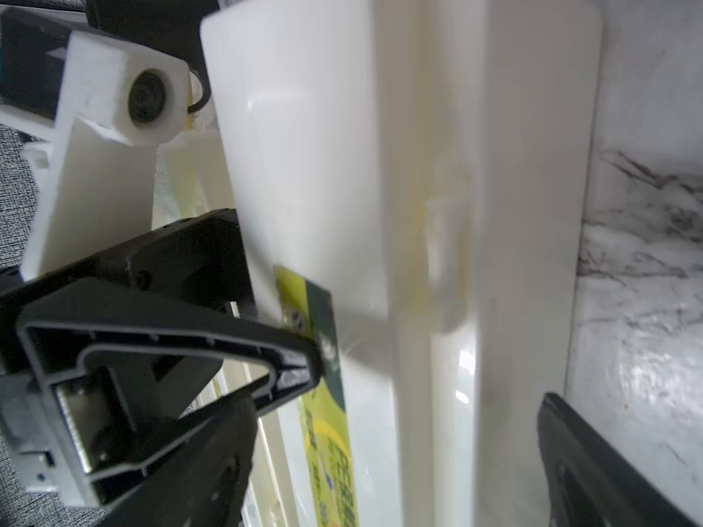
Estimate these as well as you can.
Operator: How far apart are the jaw tips and the yellow label at (326, 434)? No need to be exact.
Robot: 42 millimetres.
Operator: Relative to my fingertips, how far to the side is the small clasp at (444, 262)? No need to be exact.
Robot: Right by 10 millimetres.
Operator: What's the along-axis gap between the gripper tips and the small clasp at (444, 262)? No need to be exact.
Robot: 7 millimetres.
Operator: Determine, in the wrist camera frame, whether the TCP must shift up or down to point straight at the small clasp at (444, 262).
Robot: Up.
